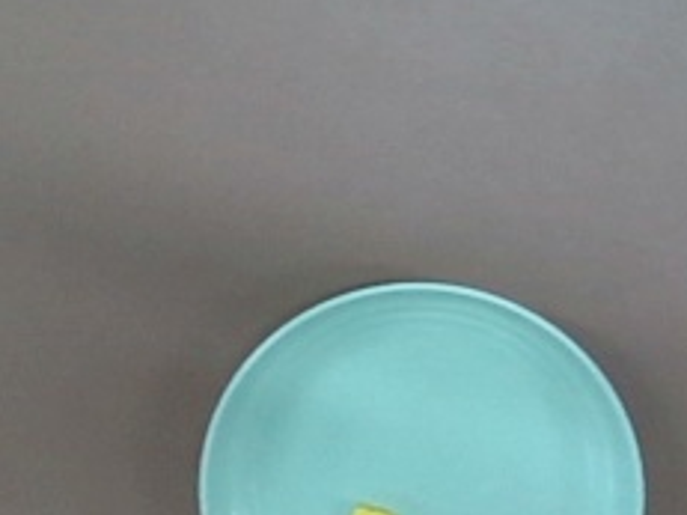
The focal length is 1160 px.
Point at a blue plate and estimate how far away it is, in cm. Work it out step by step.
Pixel: (429, 415)
Edges: (200, 492), (643, 492)
Size in the image = 643 − 200 = 443 px
Actual size ≈ 19.8 cm
Depth = focal length × actual size ÷ size in the image = 1160 × 19.8 ÷ 443 = 51.8 cm
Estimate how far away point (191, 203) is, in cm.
51.5
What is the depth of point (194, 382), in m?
0.534
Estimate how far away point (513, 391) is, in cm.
52.3
